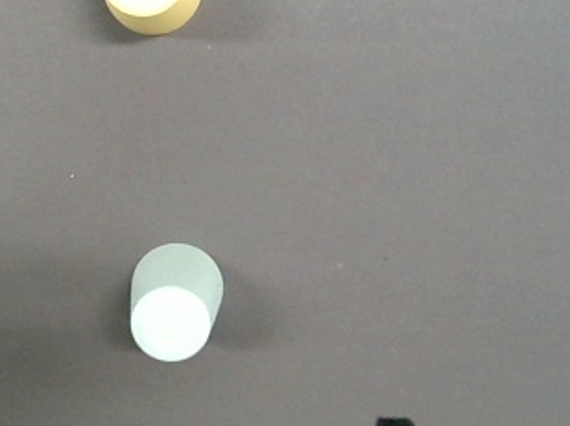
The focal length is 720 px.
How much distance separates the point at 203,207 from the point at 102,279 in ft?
0.339

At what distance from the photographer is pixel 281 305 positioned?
59.4 cm

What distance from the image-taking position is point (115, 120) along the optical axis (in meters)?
0.549

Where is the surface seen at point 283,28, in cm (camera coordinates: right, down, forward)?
(-0.2, -14.1, 54.6)

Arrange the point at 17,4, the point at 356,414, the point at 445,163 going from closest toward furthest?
1. the point at 17,4
2. the point at 445,163
3. the point at 356,414

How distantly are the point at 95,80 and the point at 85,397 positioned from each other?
0.268 meters

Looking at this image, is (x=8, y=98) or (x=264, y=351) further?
(x=264, y=351)

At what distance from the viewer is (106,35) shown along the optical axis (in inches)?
21.04

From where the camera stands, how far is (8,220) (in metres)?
0.558

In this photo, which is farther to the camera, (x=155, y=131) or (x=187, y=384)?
(x=187, y=384)

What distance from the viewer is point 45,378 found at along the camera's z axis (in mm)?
590

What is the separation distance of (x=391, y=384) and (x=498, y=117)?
0.236 m

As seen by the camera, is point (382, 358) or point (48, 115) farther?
point (382, 358)

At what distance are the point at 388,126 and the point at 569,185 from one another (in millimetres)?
153

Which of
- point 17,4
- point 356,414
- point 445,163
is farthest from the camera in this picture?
point 356,414

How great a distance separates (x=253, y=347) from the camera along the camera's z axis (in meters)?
0.600

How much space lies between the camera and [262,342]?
60.0 centimetres

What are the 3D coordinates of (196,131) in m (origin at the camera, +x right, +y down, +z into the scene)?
(-0.070, -0.064, 0.557)

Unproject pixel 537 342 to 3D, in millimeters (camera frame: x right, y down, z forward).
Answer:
(207, 106, 621)

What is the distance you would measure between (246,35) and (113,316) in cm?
25.2

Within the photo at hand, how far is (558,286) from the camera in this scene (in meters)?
0.612

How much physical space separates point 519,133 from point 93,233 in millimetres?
346

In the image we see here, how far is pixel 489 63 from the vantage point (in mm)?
567
